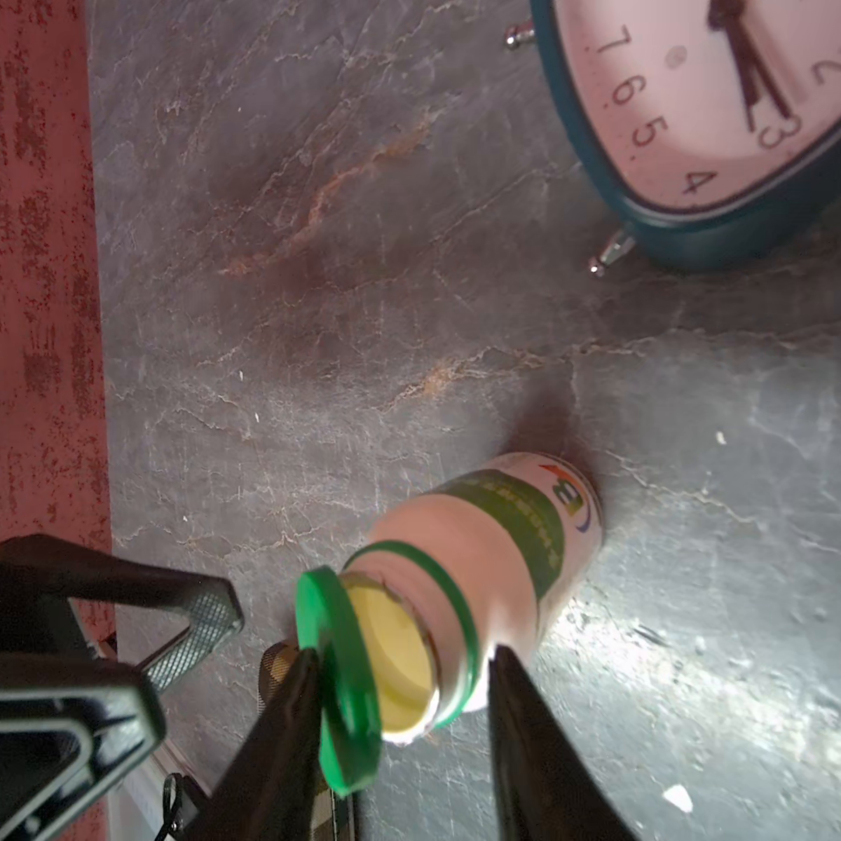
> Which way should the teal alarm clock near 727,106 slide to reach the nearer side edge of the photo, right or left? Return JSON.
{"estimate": "right"}
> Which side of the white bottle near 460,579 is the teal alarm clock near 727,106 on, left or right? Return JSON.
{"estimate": "right"}
